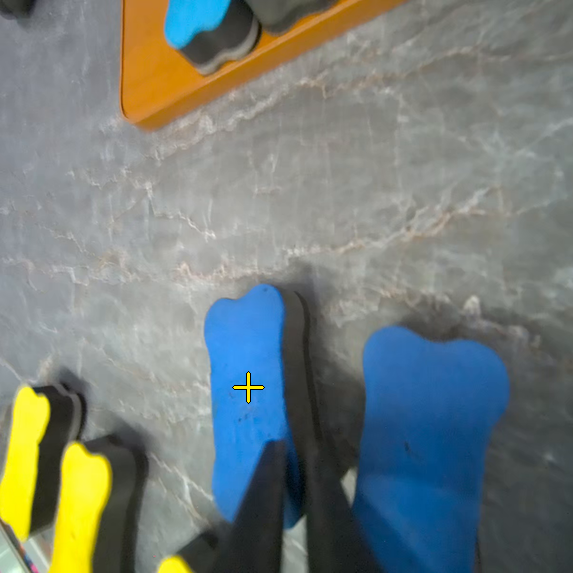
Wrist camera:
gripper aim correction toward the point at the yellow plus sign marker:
left: 1.5 cm and up: 1.2 cm
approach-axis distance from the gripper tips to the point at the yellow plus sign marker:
1.6 cm
